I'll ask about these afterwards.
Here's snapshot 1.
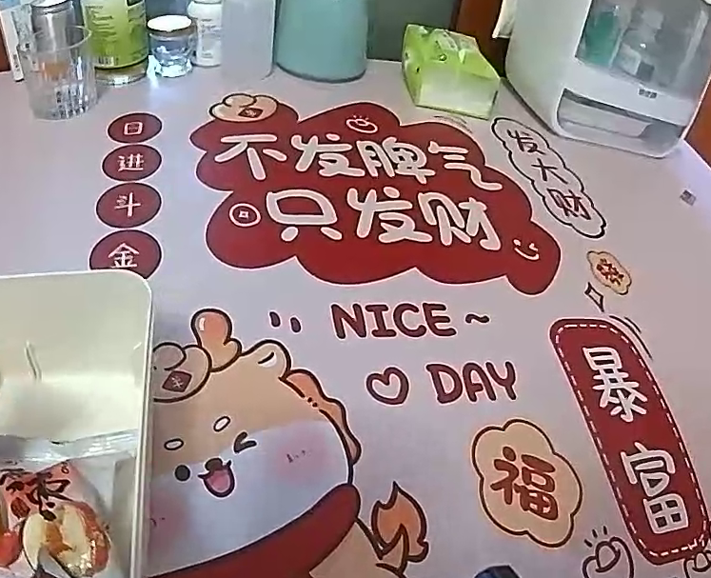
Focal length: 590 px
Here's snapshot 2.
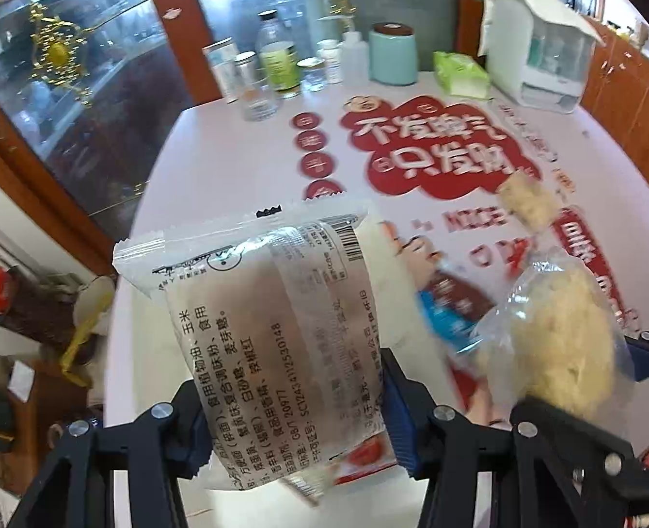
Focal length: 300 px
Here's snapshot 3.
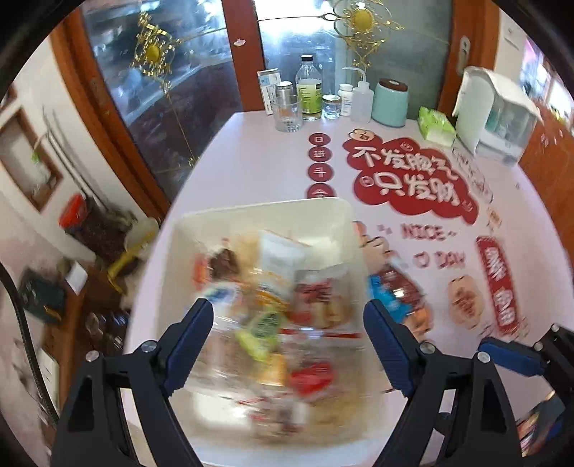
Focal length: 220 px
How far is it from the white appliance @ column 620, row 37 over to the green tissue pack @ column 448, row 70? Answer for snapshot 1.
As the crow flies, the white appliance @ column 620, row 37 to the green tissue pack @ column 448, row 70 is 9.2 inches.

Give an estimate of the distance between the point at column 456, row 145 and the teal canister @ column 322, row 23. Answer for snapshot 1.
The vector from the point at column 456, row 145 to the teal canister @ column 322, row 23 has a length of 8.1 inches.

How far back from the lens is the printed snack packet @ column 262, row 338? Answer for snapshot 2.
The photo places the printed snack packet @ column 262, row 338 at a depth of 3.4 inches.

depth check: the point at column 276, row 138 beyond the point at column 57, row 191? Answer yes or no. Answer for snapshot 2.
no

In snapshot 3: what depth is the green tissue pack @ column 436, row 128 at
Judging by eye, the green tissue pack @ column 436, row 128 is 18.1 inches from the camera.

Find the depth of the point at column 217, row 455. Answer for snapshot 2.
From the lens, the point at column 217, row 455 is about 3.1 inches away.

